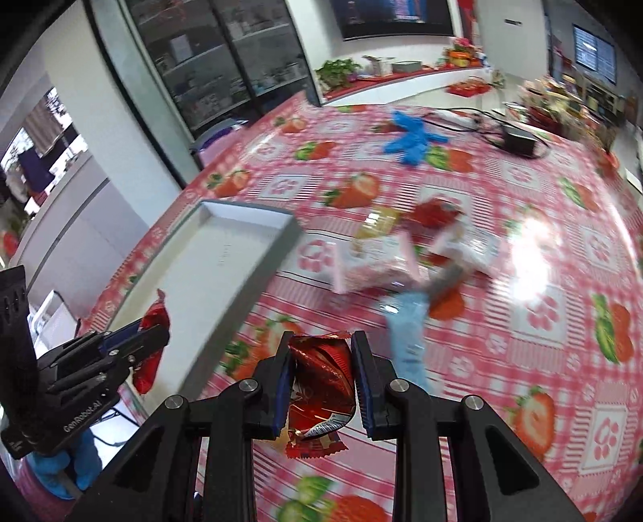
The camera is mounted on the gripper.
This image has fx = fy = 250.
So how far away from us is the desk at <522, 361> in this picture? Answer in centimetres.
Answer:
approximately 15.6 centimeters
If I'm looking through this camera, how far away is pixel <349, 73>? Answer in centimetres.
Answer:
approximately 146.3 centimeters
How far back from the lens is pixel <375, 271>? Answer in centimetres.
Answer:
approximately 21.4 centimeters
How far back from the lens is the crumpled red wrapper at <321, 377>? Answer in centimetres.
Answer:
approximately 9.3 centimeters
